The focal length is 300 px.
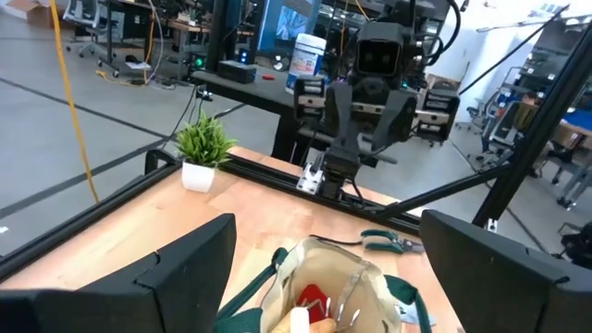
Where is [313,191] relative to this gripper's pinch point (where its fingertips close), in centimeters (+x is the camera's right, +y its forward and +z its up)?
(2.7, 64.9, -3.5)

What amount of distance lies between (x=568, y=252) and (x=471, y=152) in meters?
4.730

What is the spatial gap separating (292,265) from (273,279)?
1.13 inches

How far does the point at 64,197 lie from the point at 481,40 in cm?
568.2

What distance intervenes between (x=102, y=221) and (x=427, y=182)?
3460 mm

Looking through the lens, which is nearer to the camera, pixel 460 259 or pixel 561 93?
pixel 460 259

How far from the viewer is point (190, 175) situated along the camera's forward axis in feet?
2.088

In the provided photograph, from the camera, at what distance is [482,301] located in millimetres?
77

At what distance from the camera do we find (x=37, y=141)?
88.60 inches

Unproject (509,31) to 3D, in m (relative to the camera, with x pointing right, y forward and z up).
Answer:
(3.241, 4.556, 2.115)

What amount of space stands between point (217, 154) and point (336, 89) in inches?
14.36

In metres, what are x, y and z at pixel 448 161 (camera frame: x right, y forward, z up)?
(2.231, 4.445, 0.119)

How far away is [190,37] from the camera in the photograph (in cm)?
457.9

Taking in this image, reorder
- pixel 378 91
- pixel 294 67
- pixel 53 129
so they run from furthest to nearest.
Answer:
pixel 53 129 → pixel 294 67 → pixel 378 91

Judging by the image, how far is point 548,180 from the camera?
493.8cm

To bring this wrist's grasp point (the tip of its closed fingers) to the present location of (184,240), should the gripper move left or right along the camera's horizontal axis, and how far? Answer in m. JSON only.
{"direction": "left", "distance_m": 0.042}

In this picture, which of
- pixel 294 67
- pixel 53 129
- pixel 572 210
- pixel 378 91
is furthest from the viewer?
pixel 572 210

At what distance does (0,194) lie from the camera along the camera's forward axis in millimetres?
1690

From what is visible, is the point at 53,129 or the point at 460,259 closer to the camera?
the point at 460,259

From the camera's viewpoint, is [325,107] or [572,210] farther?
[572,210]

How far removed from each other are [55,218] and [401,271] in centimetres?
185.9

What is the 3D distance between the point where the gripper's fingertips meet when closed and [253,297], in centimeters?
25.3

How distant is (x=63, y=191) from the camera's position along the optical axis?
184.5 cm

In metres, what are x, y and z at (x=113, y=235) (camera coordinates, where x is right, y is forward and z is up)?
(-0.304, 0.488, -0.108)

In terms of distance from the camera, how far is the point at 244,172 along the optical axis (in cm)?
77.5

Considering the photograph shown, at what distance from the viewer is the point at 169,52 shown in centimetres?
463.3

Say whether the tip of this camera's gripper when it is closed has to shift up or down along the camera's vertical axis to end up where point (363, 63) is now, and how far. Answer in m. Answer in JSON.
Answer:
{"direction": "up", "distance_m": 0.139}
